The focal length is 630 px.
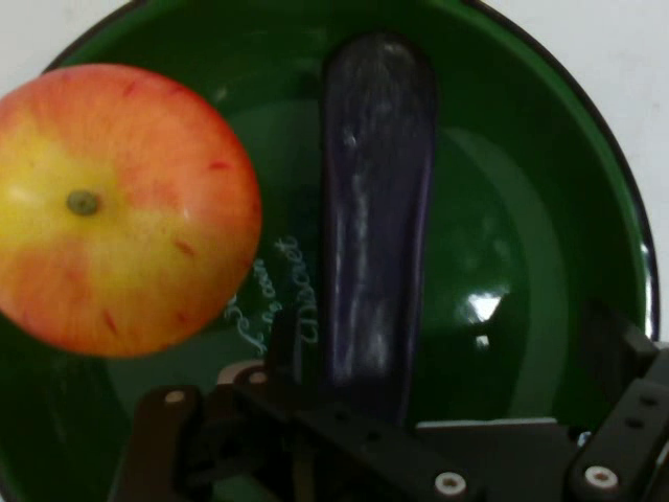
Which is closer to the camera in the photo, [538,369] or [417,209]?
[417,209]

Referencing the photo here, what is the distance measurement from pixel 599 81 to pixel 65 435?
22.9 centimetres

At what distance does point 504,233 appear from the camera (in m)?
0.226

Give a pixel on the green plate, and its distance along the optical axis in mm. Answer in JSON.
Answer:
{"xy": [544, 261], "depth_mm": 222}

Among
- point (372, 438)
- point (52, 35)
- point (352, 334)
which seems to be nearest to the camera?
point (372, 438)

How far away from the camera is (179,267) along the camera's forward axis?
166mm

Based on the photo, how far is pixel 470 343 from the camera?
22.8 cm

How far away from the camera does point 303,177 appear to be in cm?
23.4

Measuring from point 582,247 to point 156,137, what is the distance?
14.0 cm

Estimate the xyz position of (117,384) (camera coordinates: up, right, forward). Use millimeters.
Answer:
(-48, -78, 230)

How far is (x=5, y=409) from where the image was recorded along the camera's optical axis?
0.206 meters

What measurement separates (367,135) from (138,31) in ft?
0.282

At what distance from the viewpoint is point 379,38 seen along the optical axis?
207 millimetres

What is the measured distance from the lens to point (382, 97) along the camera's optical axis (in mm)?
198

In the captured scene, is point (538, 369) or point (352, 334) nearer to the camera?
point (352, 334)

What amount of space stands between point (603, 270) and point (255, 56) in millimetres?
140

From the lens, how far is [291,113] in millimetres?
234

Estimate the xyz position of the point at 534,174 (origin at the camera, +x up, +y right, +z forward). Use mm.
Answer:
(26, 69, 218)
